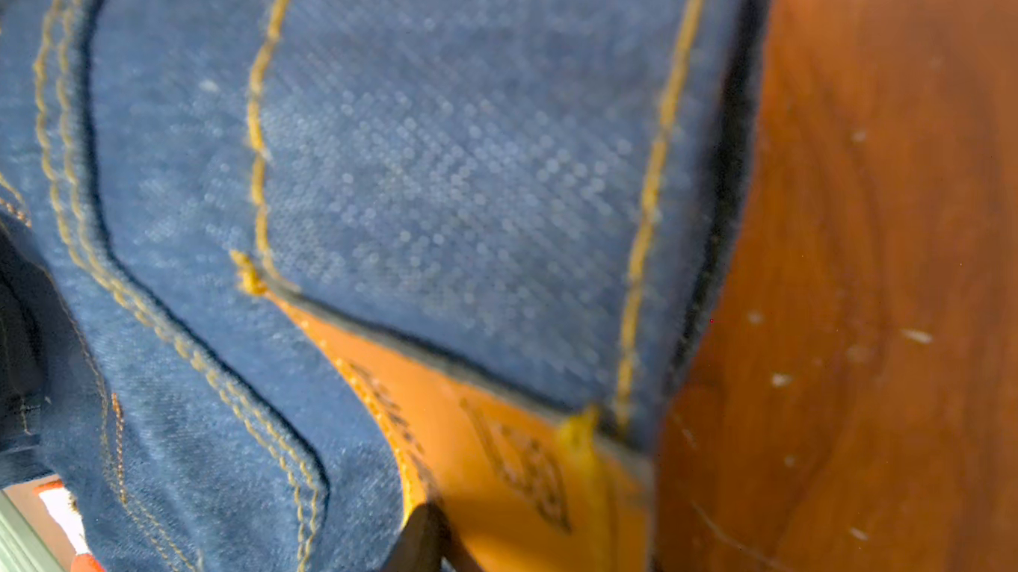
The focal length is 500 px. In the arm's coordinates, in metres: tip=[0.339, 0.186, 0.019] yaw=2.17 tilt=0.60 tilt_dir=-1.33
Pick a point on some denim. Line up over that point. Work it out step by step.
Denim: pixel (469, 73)
Spot straight below the gripper: (515, 532)
Gap right in the picture ~ 0.004 m
Gap up in the picture ~ 0.076 m
Picture right, in the arm's axes = (cos(yaw), sin(yaw)) = (cos(2.17), sin(2.17)) = (-0.564, 0.826)
Picture up, in the arm's axes = (-sin(yaw), cos(yaw)) = (-0.826, -0.564)
Move = gap right * picture right + gap up * picture up = 0.004 * (-0.564, 0.826) + 0.076 * (-0.826, -0.564) = (-0.065, -0.040) m
Goal = tip + move = (0.339, 0.186) + (-0.065, -0.040) = (0.274, 0.146) m
Length of the move = sqrt((-0.065)**2 + (-0.040)**2) = 0.076 m
Lined up to begin with (within 0.02 m)? 0.076 >= 0.02, so no
